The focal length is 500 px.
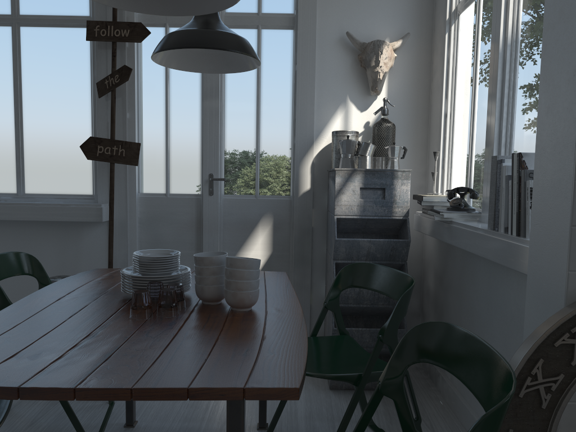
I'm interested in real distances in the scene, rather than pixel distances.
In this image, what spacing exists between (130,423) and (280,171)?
2.11 m

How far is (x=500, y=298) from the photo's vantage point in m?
2.55

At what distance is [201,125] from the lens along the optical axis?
155 inches

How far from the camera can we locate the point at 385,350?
11.2ft

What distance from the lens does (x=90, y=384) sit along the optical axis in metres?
1.24

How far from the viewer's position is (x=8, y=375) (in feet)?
4.23

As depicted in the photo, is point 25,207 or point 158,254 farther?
point 25,207

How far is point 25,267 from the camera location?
3004 mm

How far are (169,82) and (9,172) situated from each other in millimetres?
1482

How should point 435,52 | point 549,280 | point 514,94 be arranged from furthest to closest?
1. point 435,52
2. point 514,94
3. point 549,280

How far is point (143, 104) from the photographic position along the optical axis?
13.0 feet

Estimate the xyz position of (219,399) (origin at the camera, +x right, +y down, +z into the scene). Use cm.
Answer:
(-17, 43, 123)

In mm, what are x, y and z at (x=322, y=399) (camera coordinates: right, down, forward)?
(225, 1149, 3294)

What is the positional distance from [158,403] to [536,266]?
241 centimetres

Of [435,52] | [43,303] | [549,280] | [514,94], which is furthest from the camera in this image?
[435,52]

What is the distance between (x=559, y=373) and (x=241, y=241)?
2774 millimetres

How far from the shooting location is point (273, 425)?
109 inches

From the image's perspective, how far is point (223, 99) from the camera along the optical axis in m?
3.93

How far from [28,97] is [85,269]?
4.69 ft

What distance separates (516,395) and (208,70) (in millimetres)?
2653

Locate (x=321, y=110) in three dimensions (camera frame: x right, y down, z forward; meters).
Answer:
(0.26, -0.90, 3.90)

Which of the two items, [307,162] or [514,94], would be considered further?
[307,162]

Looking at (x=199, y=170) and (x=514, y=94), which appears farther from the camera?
(x=199, y=170)
